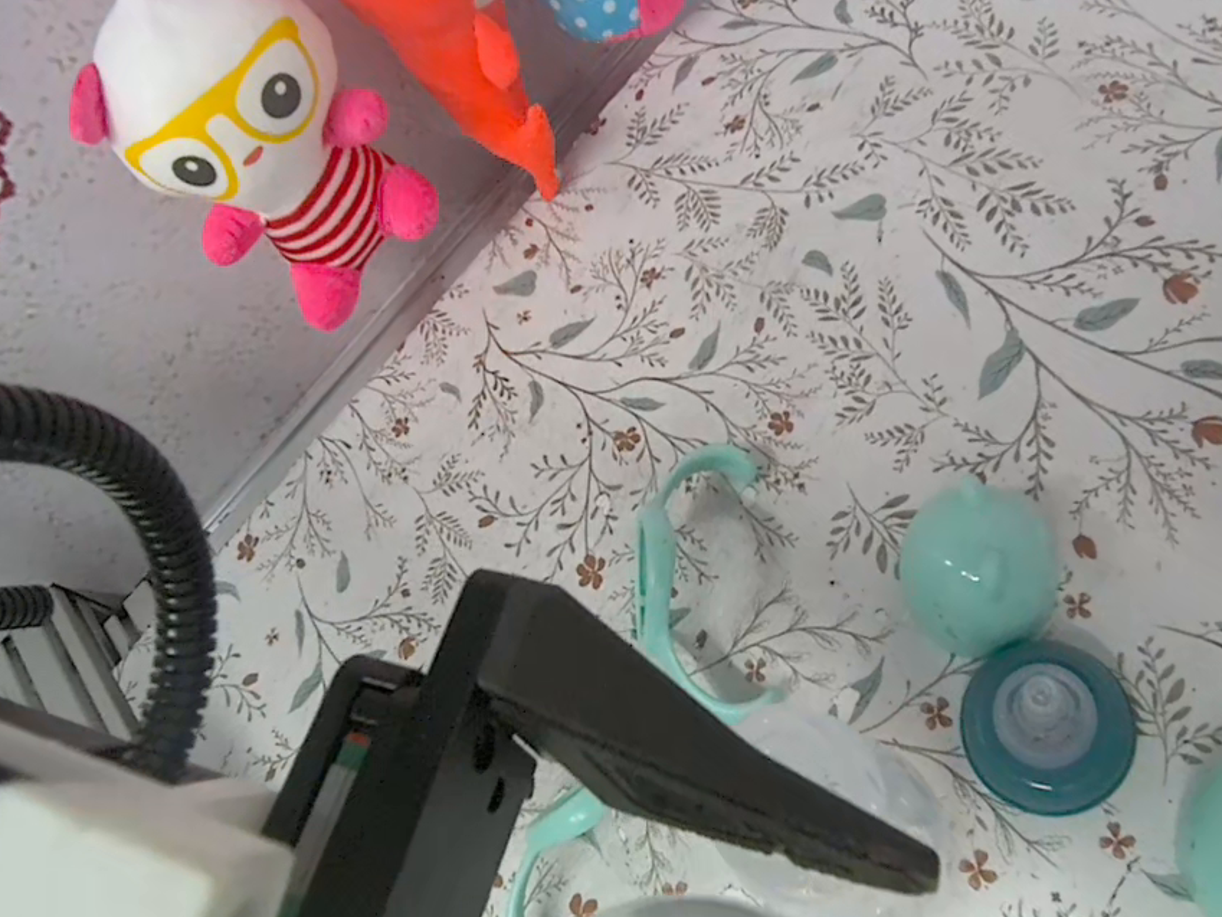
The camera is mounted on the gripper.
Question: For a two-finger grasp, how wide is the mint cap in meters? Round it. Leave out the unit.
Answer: 0.07

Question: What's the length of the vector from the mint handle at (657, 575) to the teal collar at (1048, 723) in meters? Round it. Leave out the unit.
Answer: 0.17

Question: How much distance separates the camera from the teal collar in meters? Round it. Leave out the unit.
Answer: 0.38

